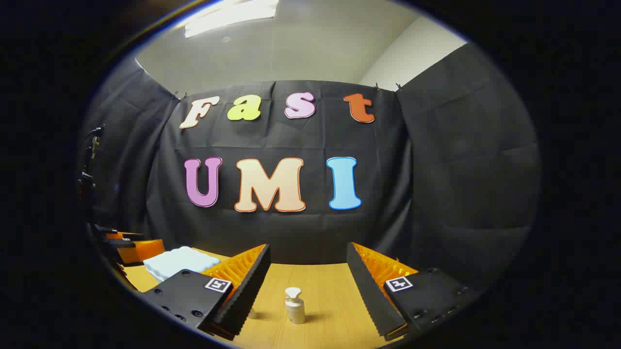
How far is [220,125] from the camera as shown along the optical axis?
916 mm

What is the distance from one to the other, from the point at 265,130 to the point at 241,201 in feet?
1.705

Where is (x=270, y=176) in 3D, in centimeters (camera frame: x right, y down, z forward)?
(-21.2, -1.3, 80.8)

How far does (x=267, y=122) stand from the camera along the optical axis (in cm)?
93.6

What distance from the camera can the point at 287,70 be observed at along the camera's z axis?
8.133ft

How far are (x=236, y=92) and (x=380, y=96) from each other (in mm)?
1242

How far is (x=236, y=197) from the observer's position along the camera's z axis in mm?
769

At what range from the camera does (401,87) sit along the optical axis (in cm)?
97.8

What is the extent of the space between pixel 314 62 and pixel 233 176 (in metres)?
3.072

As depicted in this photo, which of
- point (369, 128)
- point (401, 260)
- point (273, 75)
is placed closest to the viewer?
point (401, 260)

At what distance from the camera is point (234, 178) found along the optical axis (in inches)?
31.36

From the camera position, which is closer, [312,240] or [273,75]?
[312,240]

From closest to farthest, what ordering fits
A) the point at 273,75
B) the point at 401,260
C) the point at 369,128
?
the point at 401,260 → the point at 369,128 → the point at 273,75

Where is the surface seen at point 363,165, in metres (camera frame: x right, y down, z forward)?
(0.303, -0.087, 0.858)

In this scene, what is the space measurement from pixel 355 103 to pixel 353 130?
318mm

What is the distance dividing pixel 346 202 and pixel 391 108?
0.914m

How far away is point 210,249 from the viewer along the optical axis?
0.705 metres

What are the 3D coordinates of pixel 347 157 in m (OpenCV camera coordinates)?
(0.210, -0.138, 0.869)

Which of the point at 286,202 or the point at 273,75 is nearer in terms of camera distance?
the point at 286,202

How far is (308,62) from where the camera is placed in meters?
2.295

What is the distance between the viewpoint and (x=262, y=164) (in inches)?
32.72

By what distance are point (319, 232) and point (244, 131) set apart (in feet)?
2.722

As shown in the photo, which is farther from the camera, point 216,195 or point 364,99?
point 364,99
